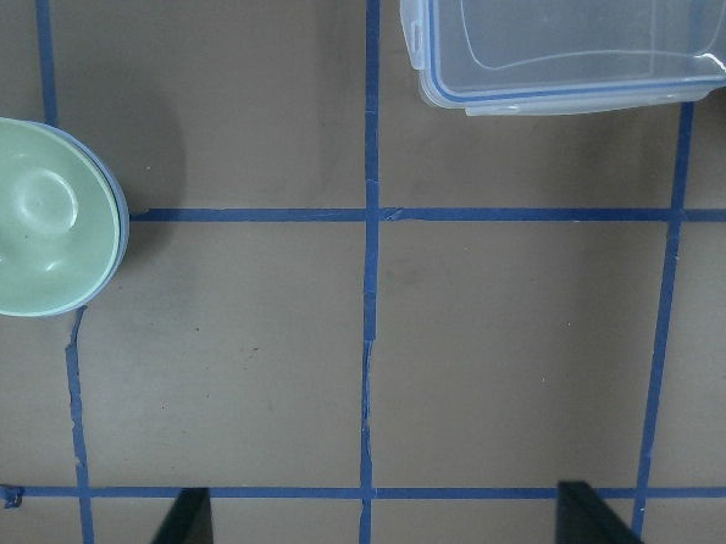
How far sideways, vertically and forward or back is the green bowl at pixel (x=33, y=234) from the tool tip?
Left: 0.250 m; up: 0.071 m; forward: 0.290 m.

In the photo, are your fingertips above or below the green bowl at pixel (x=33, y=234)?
Below.

